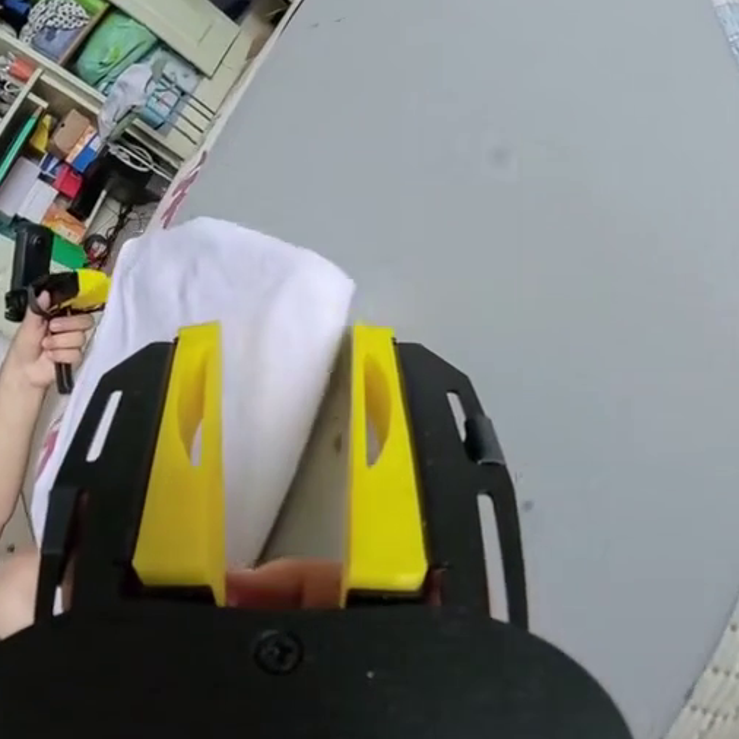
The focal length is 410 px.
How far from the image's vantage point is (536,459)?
116 mm

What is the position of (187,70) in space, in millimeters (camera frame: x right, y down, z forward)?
(-999, -1762, 1848)

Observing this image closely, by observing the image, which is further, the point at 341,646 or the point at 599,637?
the point at 599,637

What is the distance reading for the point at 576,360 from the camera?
11.8 centimetres

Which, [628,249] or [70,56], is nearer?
[628,249]

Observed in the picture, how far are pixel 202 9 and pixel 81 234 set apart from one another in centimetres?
160.0

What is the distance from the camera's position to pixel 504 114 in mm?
162

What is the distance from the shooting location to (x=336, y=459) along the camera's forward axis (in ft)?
0.514

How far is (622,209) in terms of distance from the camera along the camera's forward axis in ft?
0.400

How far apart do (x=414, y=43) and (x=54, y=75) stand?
7.573ft

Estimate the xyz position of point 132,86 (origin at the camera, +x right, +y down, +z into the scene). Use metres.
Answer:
(-0.759, -0.951, 1.011)

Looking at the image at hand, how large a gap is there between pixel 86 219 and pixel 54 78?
35.03 inches

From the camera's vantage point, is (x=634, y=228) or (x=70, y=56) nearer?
(x=634, y=228)

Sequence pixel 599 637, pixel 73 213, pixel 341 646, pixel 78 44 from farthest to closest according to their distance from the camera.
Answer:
pixel 73 213, pixel 78 44, pixel 599 637, pixel 341 646

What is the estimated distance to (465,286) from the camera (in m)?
0.148

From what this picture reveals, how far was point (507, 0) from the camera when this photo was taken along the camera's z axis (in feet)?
0.604

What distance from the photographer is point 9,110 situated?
1.242m

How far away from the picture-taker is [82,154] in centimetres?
162.7

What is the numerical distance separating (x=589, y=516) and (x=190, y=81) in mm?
2710

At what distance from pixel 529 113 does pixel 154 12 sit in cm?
259.9

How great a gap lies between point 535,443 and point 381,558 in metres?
0.070

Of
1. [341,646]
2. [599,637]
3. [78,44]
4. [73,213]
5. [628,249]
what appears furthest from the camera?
[73,213]

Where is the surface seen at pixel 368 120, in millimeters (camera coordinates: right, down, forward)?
(5, -145, 216)
